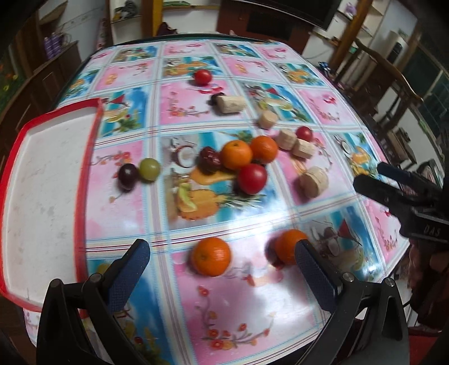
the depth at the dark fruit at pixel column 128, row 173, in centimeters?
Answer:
15.7cm
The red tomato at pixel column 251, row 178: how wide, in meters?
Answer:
0.030m
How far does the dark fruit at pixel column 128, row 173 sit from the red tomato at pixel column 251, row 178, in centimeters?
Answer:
12.6cm
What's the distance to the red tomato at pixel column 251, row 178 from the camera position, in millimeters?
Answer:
174mm
